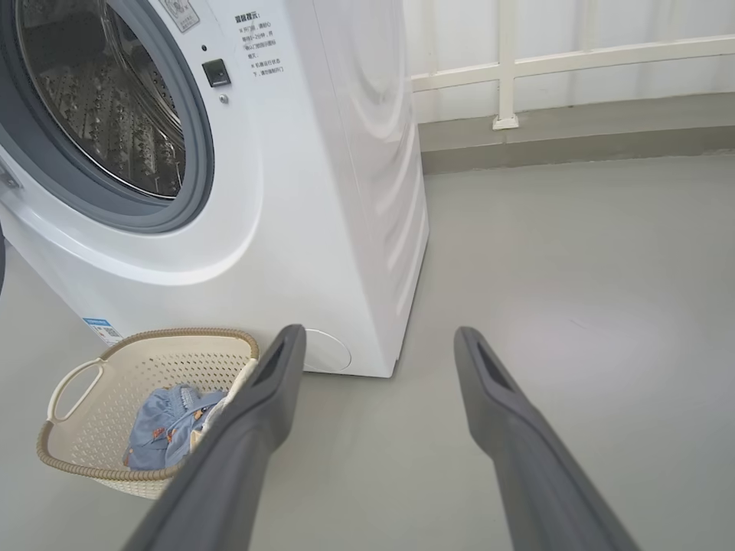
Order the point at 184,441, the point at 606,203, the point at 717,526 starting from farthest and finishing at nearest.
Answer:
the point at 606,203
the point at 184,441
the point at 717,526

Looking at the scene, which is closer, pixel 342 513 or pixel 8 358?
pixel 342 513

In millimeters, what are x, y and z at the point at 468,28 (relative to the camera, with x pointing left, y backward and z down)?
(-273, -1011, -667)

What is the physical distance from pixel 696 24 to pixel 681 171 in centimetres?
35.3

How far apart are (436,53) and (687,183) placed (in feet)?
2.337

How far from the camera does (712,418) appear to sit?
17.33 inches

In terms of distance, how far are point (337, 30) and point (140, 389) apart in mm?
599

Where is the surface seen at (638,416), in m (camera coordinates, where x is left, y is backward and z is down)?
(-0.337, -0.463, 0.176)

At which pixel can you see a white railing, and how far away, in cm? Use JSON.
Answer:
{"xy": [566, 60], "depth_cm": 96.1}

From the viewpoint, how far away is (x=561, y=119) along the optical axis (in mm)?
1075

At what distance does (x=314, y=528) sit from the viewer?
17.68 inches

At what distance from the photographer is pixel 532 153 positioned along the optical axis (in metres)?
1.002

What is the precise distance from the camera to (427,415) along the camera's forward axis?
530mm

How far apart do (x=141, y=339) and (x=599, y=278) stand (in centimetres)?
77.1

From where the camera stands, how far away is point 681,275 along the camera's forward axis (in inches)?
24.51

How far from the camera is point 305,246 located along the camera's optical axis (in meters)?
0.431

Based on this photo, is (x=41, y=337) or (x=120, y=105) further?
(x=41, y=337)

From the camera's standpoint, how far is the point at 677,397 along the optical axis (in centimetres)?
47.0
